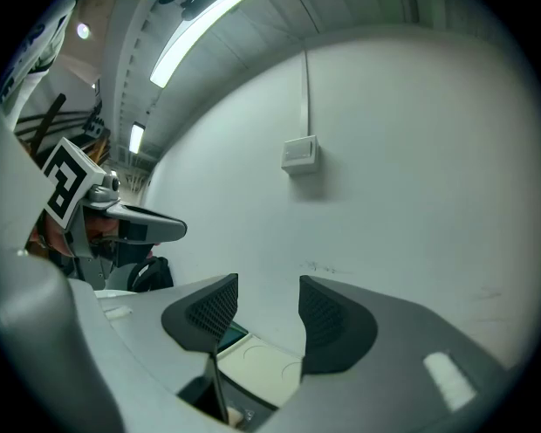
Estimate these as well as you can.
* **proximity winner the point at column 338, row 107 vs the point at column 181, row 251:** The point at column 338, row 107
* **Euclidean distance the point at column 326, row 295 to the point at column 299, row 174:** 31cm
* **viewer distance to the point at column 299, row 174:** 33cm
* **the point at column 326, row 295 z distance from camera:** 6cm
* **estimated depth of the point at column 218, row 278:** 9cm
